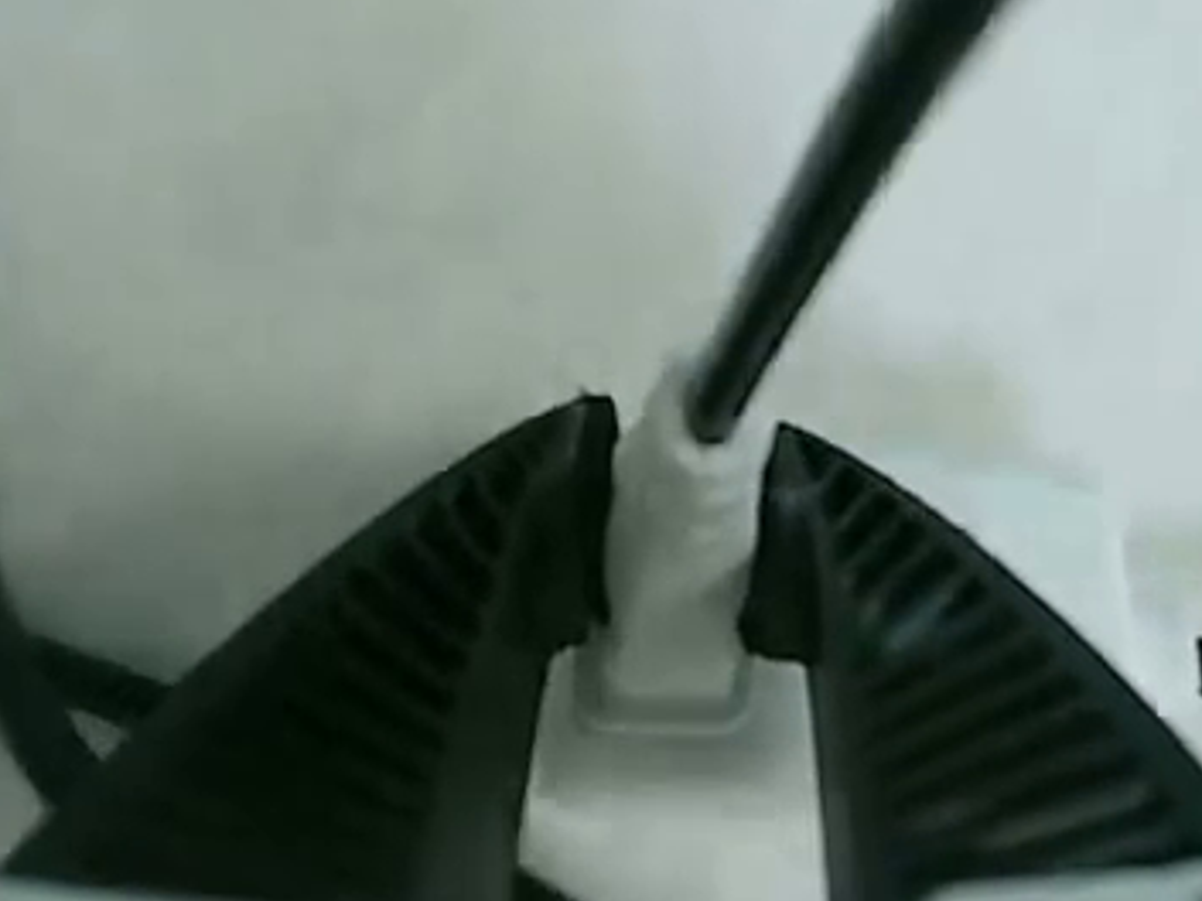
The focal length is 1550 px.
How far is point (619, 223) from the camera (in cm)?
16.5
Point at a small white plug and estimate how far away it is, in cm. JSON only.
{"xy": [664, 670], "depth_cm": 13.0}
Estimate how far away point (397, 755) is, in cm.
9.3
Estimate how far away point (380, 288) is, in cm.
16.1
